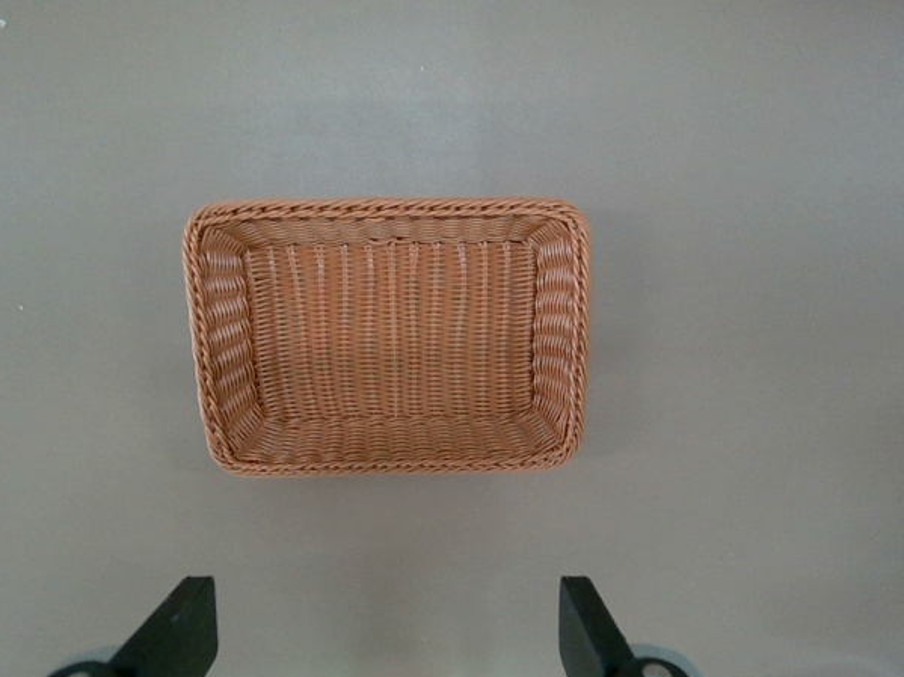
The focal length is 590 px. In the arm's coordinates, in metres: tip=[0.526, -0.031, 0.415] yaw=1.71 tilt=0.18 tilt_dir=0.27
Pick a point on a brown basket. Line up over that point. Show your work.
Brown basket: pixel (379, 335)
Going straight down, the gripper lands at: (403, 317)
Error right in the picture ≈ -0.024 m
Error up in the picture ≈ -0.017 m
Picture right, in the arm's axes = (cos(yaw), sin(yaw)) = (cos(1.71), sin(1.71)) = (-0.139, 0.990)
Picture up, in the arm's axes = (-sin(yaw), cos(yaw)) = (-0.990, -0.139)
Move = error right × picture right + error up × picture up = -0.024 × (-0.139, 0.990) + (-0.017) × (-0.990, -0.139) = (0.020, -0.021) m
Goal = tip + move = (0.526, -0.031) + (0.020, -0.021) = (0.546, -0.052) m
Length of the move = √(0.020² + (-0.021)²) = 0.029 m
Lined up to begin with (within 0.02 m)? 0.029 ≥ 0.02, so no
